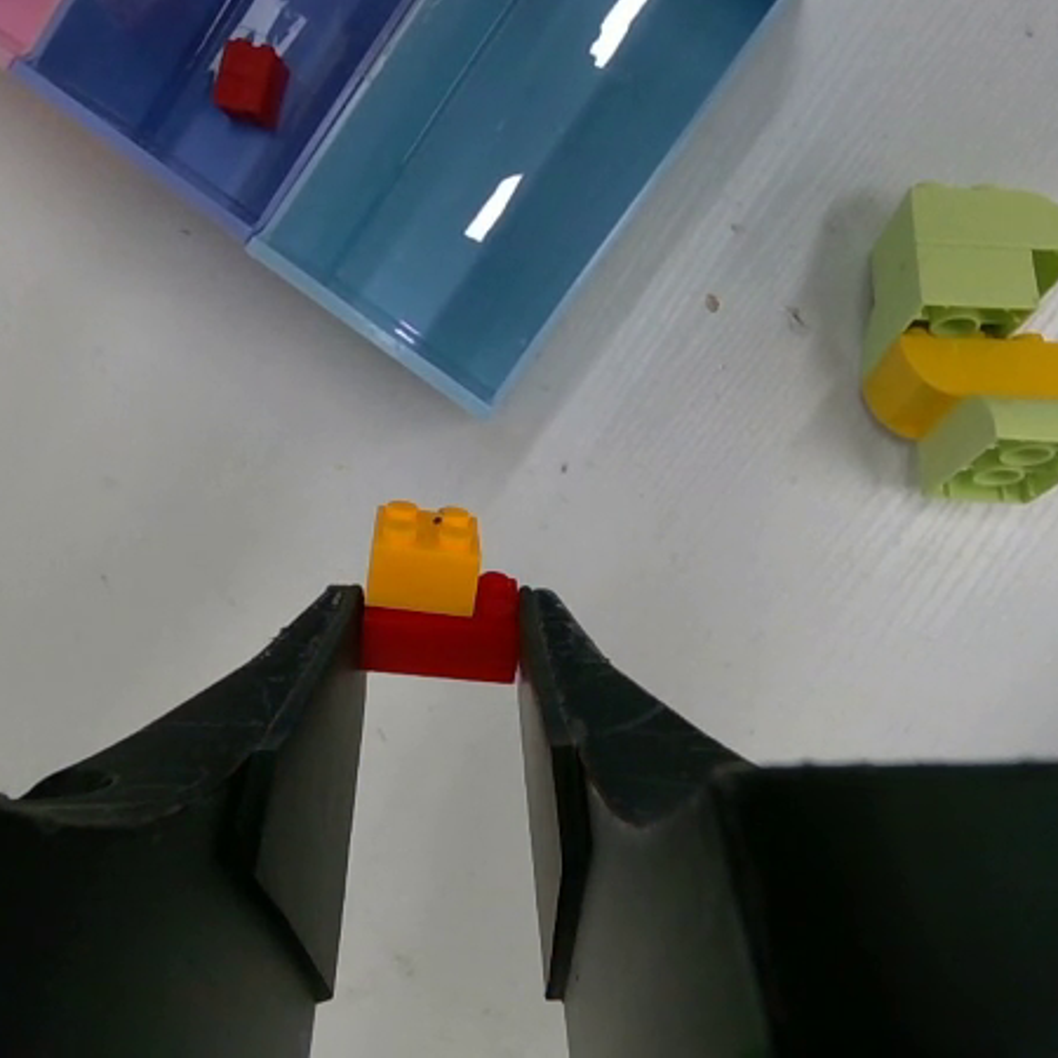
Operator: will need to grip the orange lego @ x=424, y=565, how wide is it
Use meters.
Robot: 0.015 meters
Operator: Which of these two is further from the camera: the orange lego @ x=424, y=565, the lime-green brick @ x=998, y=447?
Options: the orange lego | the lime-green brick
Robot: the lime-green brick
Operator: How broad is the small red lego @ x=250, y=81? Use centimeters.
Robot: 2.1 centimeters
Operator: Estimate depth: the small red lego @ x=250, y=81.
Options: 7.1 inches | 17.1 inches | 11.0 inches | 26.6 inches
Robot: 11.0 inches
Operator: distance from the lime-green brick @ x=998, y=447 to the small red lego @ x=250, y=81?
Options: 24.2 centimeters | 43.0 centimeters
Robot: 24.2 centimeters
